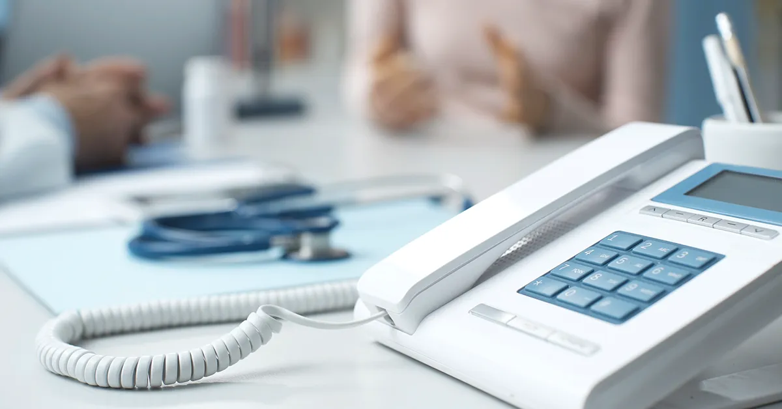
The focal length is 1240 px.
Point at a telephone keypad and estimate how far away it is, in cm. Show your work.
Location: (624, 275)
Edges: (519, 292), (723, 255)
Size in pixels = sqrt((723 - 519)^2 + (292 - 255)^2) = 207 px
Physical size: about 9.6 cm
Distance from the camera = focal length * physical size / size in pixels = 1240 * 9.6 / 207 = 57.5 cm
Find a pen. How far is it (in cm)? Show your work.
Location: (738, 66)
Edges: (720, 12), (757, 122)
Size in pixels = sqrt((757 - 720)^2 + (122 - 12)^2) = 116 px
Physical size: about 6.5 cm
Distance from the camera = focal length * physical size / size in pixels = 1240 * 6.5 / 116 = 69.5 cm
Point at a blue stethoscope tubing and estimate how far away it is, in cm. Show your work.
Location: (270, 217)
Edges: (128, 245), (458, 180)
Size in pixels = sqrt((458 - 128)^2 + (245 - 180)^2) = 336 px
Physical size: about 22.9 cm
Distance from the camera = focal length * physical size / size in pixels = 1240 * 22.9 / 336 = 84.5 cm
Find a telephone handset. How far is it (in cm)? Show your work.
Location: (515, 220)
Edges: (367, 304), (696, 131)
Size in pixels = sqrt((696 - 367)^2 + (304 - 131)^2) = 372 px
Physical size: about 18.7 cm
Distance from the camera = focal length * physical size / size in pixels = 1240 * 18.7 / 372 = 62.3 cm
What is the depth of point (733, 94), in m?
0.700
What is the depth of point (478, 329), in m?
0.579
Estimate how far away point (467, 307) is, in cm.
59.6
